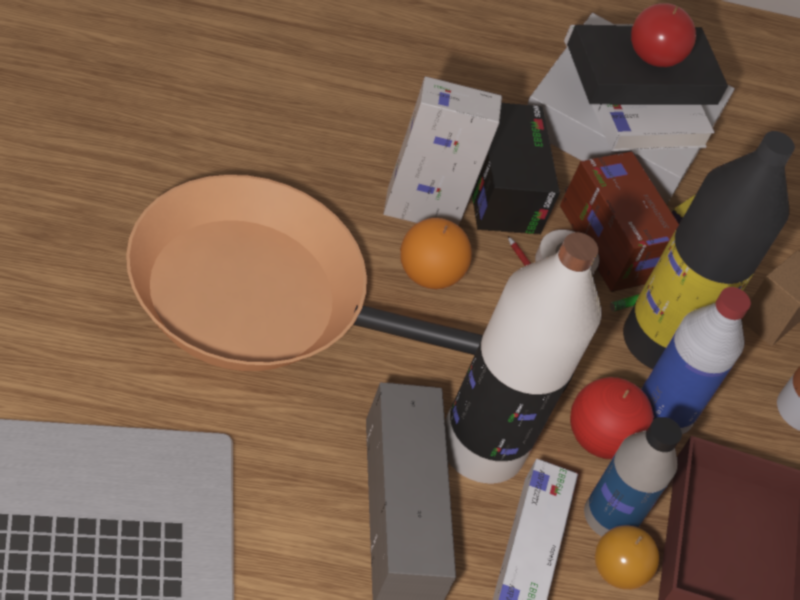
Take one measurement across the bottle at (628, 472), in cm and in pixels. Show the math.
Real size ≈ 5.4 cm
Edge pixels: (611, 461), (660, 493)
Apparent size = √((660 − 611)² + (493 − 461)²) = 59 px
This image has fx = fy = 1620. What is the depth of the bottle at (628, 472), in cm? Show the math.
Depth = focal length × real size ÷ apparent size = 1620 × 5.4 ÷ 59 = 148.3 cm
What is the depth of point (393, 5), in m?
1.958
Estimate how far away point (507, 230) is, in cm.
176.9
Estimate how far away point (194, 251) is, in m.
1.652
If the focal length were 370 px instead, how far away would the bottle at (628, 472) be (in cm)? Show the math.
Depth = focal length × real size ÷ apparent size = 370 × 5.4 ÷ 59 = 33.9 cm
